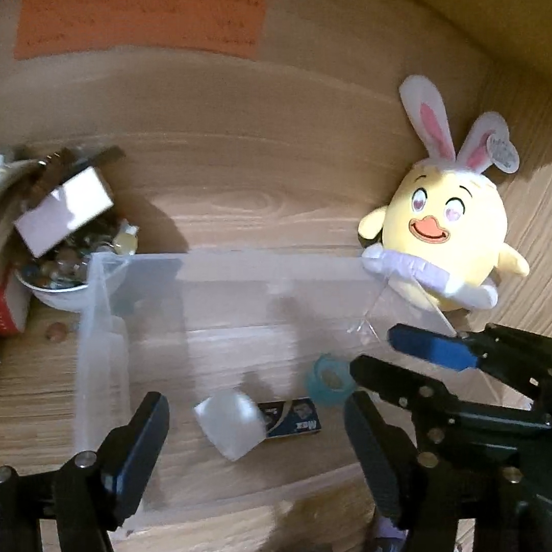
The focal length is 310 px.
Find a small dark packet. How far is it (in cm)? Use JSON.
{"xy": [294, 418], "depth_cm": 20.7}
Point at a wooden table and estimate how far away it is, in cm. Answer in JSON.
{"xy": [258, 201], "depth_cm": 32.2}
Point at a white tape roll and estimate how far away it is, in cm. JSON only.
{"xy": [230, 423], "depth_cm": 16.7}
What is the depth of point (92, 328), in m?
0.145
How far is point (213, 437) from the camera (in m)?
0.165
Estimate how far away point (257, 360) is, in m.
0.252
